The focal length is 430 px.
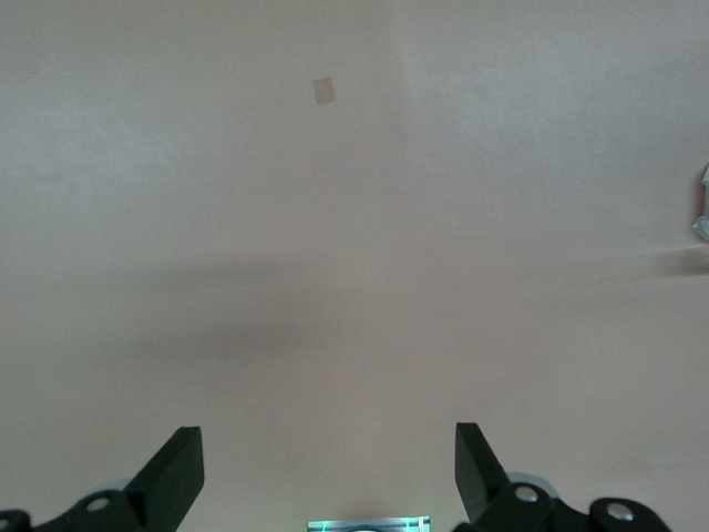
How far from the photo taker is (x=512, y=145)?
21.23 inches

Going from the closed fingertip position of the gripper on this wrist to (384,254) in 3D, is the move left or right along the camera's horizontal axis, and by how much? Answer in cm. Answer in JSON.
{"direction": "right", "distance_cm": 4.6}

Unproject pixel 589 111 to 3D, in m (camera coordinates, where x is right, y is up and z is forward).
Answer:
(0.288, 0.198, 0.528)

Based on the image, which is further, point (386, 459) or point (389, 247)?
point (386, 459)

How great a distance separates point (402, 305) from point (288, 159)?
0.805 ft

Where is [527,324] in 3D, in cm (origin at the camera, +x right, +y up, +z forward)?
(23.5, -7.4, 59.2)

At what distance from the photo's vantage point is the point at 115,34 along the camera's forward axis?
51.9 centimetres

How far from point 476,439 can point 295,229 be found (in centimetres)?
46.4

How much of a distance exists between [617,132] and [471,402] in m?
0.408

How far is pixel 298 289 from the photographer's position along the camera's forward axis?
58.7cm

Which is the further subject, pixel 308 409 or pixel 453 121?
pixel 308 409

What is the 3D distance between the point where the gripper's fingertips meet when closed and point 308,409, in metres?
0.488

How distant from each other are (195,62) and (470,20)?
1.105ft

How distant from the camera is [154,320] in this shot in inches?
23.70

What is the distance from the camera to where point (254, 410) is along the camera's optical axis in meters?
0.630

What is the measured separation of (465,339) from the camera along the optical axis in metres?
0.599

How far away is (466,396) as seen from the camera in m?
0.618

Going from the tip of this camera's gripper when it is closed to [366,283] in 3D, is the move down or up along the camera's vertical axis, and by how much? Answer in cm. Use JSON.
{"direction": "up", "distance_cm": 4.6}

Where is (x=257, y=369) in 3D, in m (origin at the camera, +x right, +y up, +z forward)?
(-0.144, -0.142, 0.615)

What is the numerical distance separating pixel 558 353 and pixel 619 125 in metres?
0.308

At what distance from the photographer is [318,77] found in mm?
525

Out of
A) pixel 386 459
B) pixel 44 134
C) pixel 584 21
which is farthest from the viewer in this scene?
pixel 386 459

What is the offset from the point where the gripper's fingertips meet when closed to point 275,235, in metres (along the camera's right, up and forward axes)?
(-0.099, 0.109, 0.407)

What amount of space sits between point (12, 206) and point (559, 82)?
0.726 metres

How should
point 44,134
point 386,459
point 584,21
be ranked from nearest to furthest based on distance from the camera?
point 584,21 < point 44,134 < point 386,459

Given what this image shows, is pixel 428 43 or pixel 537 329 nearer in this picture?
pixel 428 43

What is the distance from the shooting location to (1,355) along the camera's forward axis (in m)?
0.619
